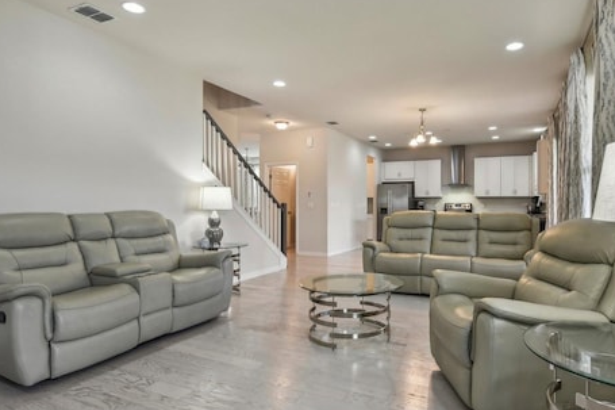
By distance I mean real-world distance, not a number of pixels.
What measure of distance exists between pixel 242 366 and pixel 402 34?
3.10 m

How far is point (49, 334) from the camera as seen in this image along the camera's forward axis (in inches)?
99.6

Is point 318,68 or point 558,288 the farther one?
point 318,68

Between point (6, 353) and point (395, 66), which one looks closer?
point (6, 353)

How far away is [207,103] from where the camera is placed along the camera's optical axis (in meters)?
6.61

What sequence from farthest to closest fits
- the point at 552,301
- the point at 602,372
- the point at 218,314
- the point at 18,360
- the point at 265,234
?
the point at 265,234 → the point at 218,314 → the point at 18,360 → the point at 552,301 → the point at 602,372

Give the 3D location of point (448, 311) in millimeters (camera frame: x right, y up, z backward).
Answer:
(841, -634, -2206)

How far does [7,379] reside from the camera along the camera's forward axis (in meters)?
2.70

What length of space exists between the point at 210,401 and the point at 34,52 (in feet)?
10.5

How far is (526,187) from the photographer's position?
28.5ft

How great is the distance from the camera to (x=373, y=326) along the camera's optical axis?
340 centimetres

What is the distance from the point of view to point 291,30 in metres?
3.54

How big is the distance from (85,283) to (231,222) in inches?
93.2

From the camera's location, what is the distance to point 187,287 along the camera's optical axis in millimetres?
3405

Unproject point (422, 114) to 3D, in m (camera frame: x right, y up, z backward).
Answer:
(1.98, 1.55, -6.39)

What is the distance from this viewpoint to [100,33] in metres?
3.95

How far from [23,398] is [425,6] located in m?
3.76

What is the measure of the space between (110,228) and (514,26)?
405 cm

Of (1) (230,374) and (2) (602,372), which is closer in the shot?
(2) (602,372)

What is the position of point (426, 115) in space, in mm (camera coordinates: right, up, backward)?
(2094, 1557, -6513)

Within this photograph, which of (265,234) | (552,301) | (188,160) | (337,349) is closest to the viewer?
(552,301)

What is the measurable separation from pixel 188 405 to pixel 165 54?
3.56 metres

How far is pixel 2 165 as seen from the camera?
3351 millimetres
